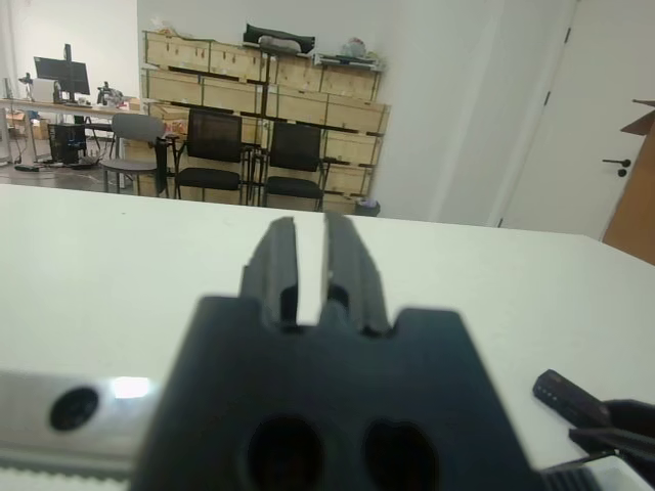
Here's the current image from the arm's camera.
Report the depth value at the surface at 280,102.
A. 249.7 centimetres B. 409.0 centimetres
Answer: A
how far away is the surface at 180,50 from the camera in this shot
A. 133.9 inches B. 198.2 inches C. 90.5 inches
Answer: C
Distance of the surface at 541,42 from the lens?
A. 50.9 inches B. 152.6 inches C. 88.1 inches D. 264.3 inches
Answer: C
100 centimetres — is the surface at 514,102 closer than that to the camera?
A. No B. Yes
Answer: A
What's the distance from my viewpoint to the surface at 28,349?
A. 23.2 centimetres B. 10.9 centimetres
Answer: A
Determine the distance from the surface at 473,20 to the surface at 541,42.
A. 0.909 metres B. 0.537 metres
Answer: B
